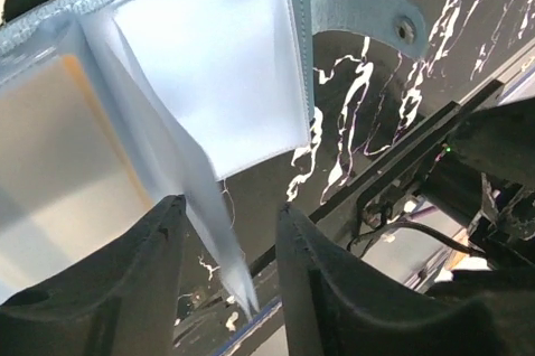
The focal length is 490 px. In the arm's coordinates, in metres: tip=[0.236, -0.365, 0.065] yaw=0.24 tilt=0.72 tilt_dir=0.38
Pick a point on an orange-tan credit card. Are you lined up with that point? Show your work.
Orange-tan credit card: at (28, 156)
Spot straight below the gripper: (182, 165)
Error right in the picture ≈ -0.041 m
Error up in the picture ≈ 0.021 m
Picture right, in the arm's axes = (cos(yaw), sin(yaw)) = (cos(0.24), sin(0.24)) = (0.971, 0.238)
Picture up, in the arm's axes = (-sin(yaw), cos(yaw)) = (-0.238, 0.971)
Move = error right * picture right + error up * picture up = -0.041 * (0.971, 0.238) + 0.021 * (-0.238, 0.971) = (-0.045, 0.011) m
New position = tip + move = (0.236, -0.365) + (-0.045, 0.011) = (0.191, -0.354) m
Length of the move = sqrt((-0.045)^2 + 0.011^2) = 0.046 m
Lined up (within 0.02 m)? 0.046 >= 0.02, so no
